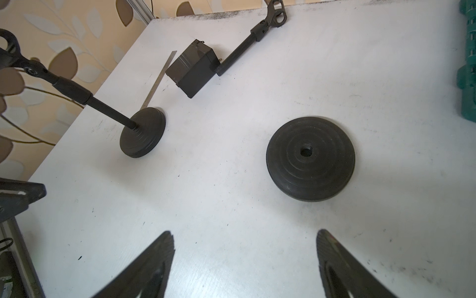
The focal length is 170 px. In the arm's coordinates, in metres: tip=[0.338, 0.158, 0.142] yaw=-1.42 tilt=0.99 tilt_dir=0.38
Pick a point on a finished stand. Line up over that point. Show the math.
Finished stand: pixel (77, 90)
Where the gripper would land: (278, 241)
Offset right in the image ≈ -0.284 m
Offset up in the image ≈ 0.199 m
Image right, in the arm's axes = (cos(yaw), sin(yaw)) = (cos(-1.42), sin(-1.42)) = (0.150, -0.989)
Image up, in the arm's axes = (-sin(yaw), cos(yaw)) = (0.989, 0.150)
Move = offset right × image right + offset up × image up = -0.284 × (0.150, -0.989) + 0.199 × (0.989, 0.150) = (0.154, 0.311) m
New position = tip + move = (0.338, 0.158) + (0.154, 0.311) = (0.492, 0.469) m
Length of the move = √(0.154² + 0.311²) = 0.347 m
Lined up before the move (within 0.02 m)? 0.347 ≥ 0.02, so no
